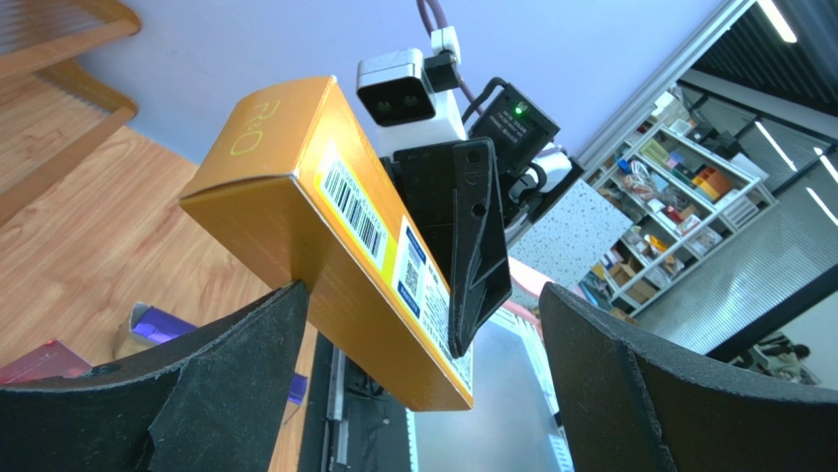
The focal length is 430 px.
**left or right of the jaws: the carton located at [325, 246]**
Left.

